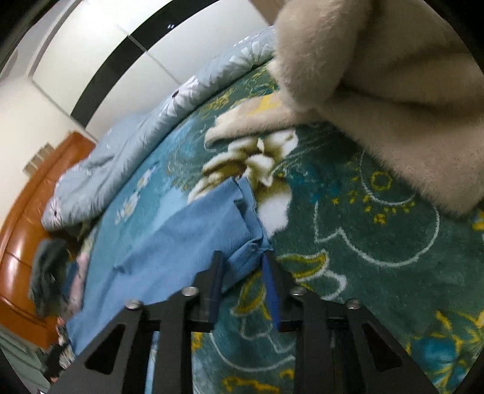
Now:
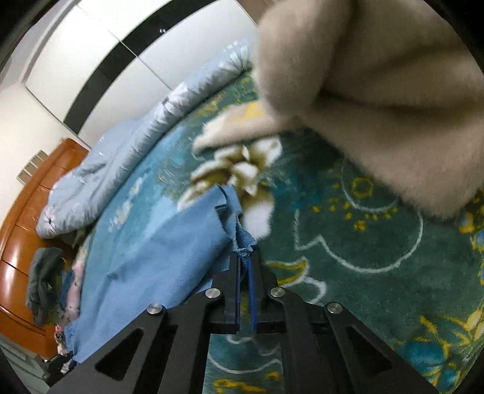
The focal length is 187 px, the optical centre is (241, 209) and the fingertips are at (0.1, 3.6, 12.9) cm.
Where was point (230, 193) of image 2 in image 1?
[243, 186]
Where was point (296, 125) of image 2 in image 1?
[313, 118]
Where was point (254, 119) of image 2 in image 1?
[269, 112]
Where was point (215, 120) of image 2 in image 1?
[227, 113]
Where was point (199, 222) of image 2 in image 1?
[212, 214]
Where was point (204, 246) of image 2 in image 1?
[217, 238]
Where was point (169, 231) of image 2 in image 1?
[178, 223]
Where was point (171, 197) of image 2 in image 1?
[181, 188]
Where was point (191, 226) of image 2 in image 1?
[204, 218]
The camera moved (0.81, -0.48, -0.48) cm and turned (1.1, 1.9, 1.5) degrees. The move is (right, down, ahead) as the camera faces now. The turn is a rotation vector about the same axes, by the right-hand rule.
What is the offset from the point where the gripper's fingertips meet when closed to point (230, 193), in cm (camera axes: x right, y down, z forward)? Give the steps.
In image 1: (243, 186)
Lens distortion: small
Without the rotation = (243, 186) rotated by (-1.1, -1.9, -1.5) degrees = (236, 190)
Disparity in x = 236 - 230 = 6 px, too small to triangulate
Depth by eye ~ 18.4 cm
Right of the camera = (x - centre x) * depth / focal length = (230 - 241) * 18.4 / 187 = -1.1 cm
Down from the camera = (y - centre y) * depth / focal length = (193 - 209) * 18.4 / 187 = -1.6 cm
From the fingertips = (right, down, depth) - fingertips = (-1.1, -1.6, 18.4) - (0.1, 3.6, 12.9) = (-1.2, -5.2, 5.5) cm
Would closing now pinch that exact spot? no
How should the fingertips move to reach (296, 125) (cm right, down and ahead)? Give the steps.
In image 1: (313, 118)
Lens distortion: too large to triangulate
Depth by eye ~ 17.5 cm
Right of the camera ~ 5.8 cm
Down from the camera ~ -8.8 cm
From the fingertips = (right, down, depth) - fingertips = (5.8, -8.8, 17.5) - (0.1, 3.6, 12.9) = (5.7, -12.4, 4.6) cm
Would closing now pinch that exact spot? no
